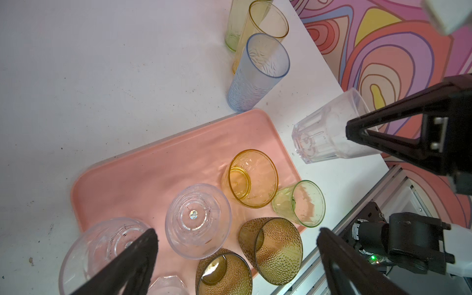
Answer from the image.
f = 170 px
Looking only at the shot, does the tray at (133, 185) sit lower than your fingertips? No.
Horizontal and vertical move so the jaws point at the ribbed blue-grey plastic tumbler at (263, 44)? Move 47 millimeters right and 104 millimeters up to align with the ribbed blue-grey plastic tumbler.
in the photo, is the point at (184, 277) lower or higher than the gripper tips In the photo, the point at (184, 277) appears lower than the gripper tips.
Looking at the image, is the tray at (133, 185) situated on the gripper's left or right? I'm going with left.
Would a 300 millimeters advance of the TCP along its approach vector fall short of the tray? No
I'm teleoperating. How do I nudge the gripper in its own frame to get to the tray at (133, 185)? In the end effector's own frame, reaching the tray at (133, 185) takes a move of 168 millimeters left, 90 millimeters down and 150 millimeters forward.
